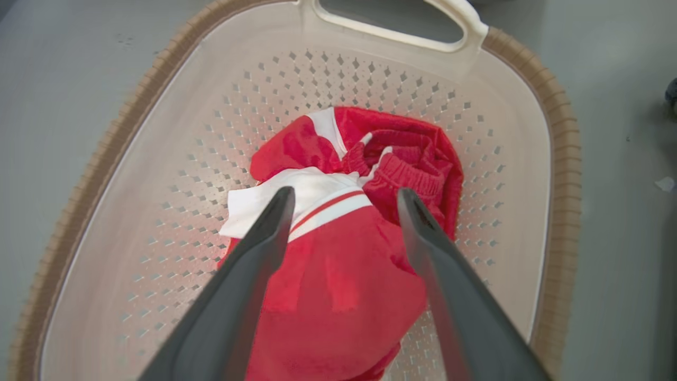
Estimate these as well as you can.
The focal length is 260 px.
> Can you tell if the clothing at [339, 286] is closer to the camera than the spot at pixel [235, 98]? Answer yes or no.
Yes.
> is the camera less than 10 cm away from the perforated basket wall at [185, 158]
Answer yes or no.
No.
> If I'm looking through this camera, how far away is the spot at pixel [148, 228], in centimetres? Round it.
16 cm from the camera.
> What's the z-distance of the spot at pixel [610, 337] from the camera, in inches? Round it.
Somewhere near 9 in.
